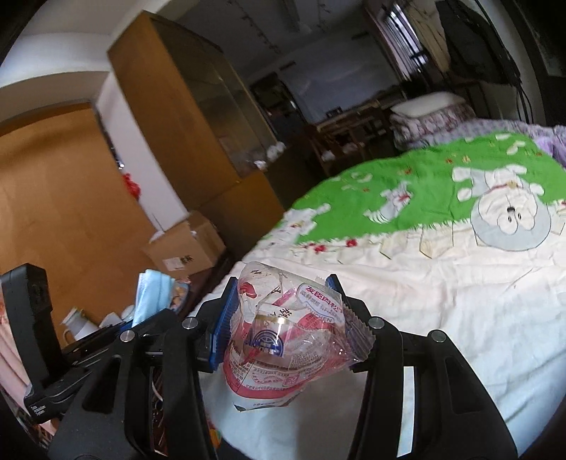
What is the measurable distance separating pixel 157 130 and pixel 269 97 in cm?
256.8

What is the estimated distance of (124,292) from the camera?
835mm

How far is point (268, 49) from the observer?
7.683 ft

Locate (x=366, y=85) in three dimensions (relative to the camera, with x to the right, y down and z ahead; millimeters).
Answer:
(1189, -2026, 2504)

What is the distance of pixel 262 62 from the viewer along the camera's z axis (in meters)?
2.59

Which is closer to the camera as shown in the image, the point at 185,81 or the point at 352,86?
the point at 185,81

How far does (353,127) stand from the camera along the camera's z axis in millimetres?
1819

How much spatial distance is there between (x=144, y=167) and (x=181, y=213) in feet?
1.14

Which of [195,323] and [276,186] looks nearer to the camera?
[195,323]

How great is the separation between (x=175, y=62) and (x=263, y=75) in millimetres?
2530

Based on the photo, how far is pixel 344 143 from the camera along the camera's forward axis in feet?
5.56

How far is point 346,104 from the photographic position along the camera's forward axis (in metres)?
2.71

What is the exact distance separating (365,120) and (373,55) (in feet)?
5.08

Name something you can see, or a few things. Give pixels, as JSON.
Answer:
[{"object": "mask", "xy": [154, 294]}]

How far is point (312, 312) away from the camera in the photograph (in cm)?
7.9

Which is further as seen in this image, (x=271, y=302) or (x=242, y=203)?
(x=242, y=203)

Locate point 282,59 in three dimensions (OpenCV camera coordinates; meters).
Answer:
(-0.025, -2.484, 2.572)

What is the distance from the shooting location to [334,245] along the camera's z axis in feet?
1.36
